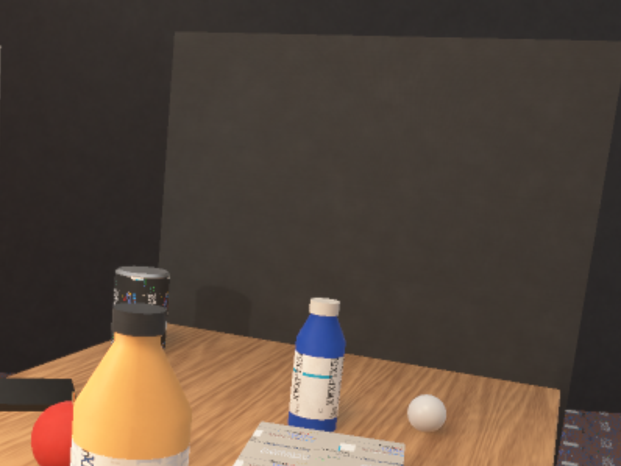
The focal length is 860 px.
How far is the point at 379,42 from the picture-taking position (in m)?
1.215

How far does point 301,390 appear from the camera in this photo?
0.875 m

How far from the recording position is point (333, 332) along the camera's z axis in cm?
87.3

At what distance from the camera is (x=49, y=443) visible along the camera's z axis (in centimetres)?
65.3

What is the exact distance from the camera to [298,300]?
1.269 m

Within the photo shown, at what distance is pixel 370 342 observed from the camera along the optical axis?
4.077 ft
